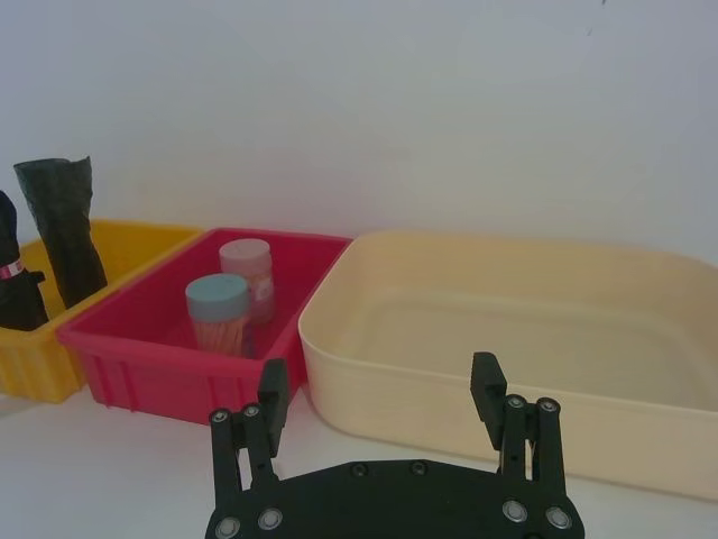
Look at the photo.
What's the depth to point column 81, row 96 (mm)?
526
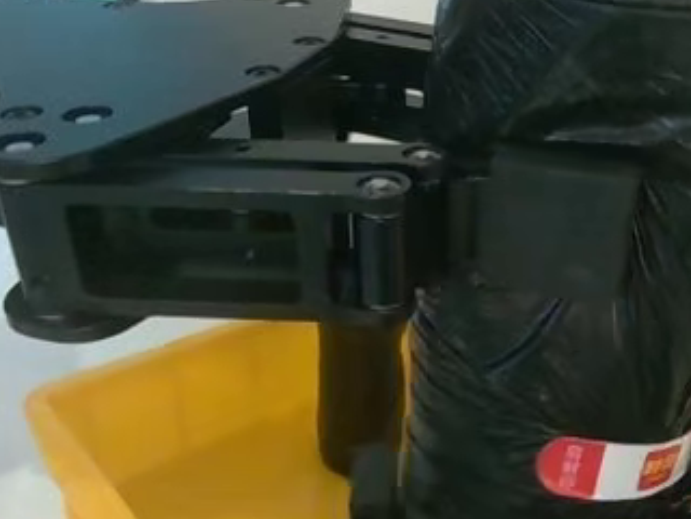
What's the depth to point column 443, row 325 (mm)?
127
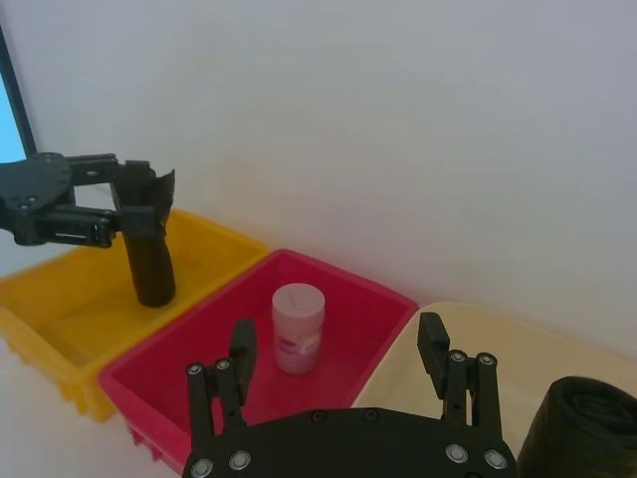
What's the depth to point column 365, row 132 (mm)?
362
